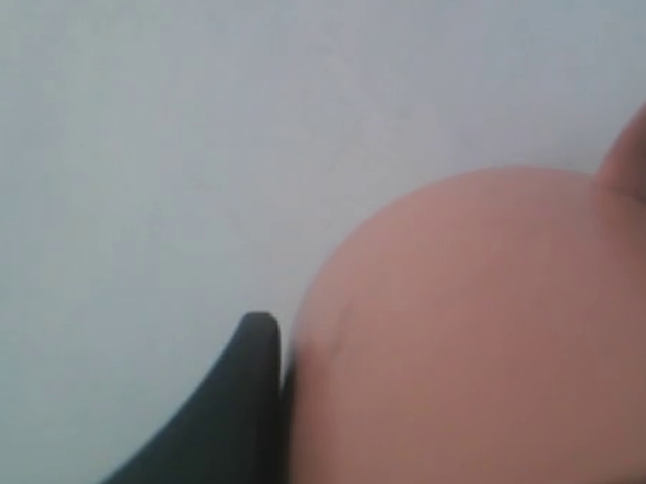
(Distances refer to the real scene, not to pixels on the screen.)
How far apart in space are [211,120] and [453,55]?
0.047 meters

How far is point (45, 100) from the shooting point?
0.129m

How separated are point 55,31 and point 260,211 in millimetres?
49

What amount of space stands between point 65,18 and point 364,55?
0.054 m

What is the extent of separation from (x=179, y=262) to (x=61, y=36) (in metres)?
0.046

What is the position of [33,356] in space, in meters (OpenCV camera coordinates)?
(-0.055, 0.022, 0.138)

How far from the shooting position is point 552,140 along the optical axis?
136 mm

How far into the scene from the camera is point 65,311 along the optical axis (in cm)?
13.7

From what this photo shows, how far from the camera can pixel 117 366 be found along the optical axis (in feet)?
0.457

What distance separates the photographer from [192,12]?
127 millimetres

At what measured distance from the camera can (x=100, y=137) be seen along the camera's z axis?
131 mm

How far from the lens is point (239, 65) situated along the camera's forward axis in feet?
0.426

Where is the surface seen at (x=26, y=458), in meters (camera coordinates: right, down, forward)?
(-0.058, 0.042, 0.142)

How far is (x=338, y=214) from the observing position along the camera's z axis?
0.447 ft
